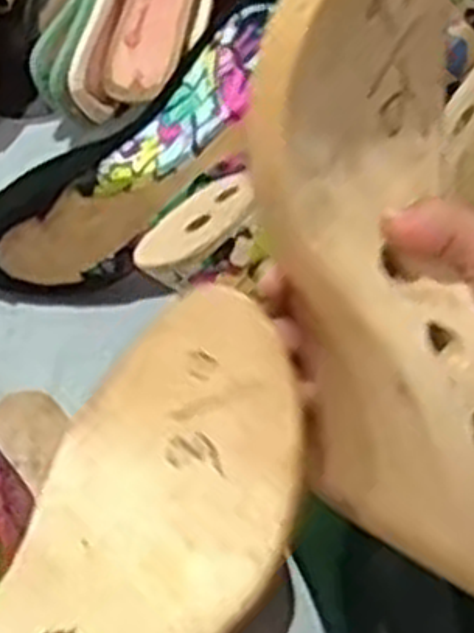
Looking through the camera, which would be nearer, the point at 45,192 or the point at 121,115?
the point at 45,192

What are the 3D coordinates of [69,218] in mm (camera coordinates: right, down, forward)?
(-98, -57, 662)

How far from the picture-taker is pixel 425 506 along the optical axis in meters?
0.390

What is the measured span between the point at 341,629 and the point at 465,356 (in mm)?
214

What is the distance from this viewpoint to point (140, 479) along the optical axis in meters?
0.379

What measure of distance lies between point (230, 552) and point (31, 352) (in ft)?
1.147

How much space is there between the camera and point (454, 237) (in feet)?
1.337

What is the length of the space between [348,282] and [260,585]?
10.8 centimetres

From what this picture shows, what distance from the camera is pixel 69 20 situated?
0.752 metres

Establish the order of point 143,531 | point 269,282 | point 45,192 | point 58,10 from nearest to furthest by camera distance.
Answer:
point 143,531, point 269,282, point 45,192, point 58,10

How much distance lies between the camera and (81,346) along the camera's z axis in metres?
0.673

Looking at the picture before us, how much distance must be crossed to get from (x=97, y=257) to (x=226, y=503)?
1.095 feet

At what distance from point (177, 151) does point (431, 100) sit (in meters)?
0.242

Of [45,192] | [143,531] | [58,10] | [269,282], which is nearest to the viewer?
[143,531]

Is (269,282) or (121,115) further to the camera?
(121,115)

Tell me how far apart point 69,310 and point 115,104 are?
5.99 inches

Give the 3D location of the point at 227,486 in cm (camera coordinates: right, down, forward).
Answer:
(-0.3, 5.5, 37.0)

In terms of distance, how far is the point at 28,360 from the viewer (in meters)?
0.675

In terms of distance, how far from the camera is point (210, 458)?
376 mm

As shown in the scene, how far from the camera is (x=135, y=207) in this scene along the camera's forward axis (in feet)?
2.167

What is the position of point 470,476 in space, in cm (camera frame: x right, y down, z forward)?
(7.7, 5.3, 38.9)

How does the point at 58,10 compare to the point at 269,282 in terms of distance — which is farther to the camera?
the point at 58,10

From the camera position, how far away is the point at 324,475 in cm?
43.1
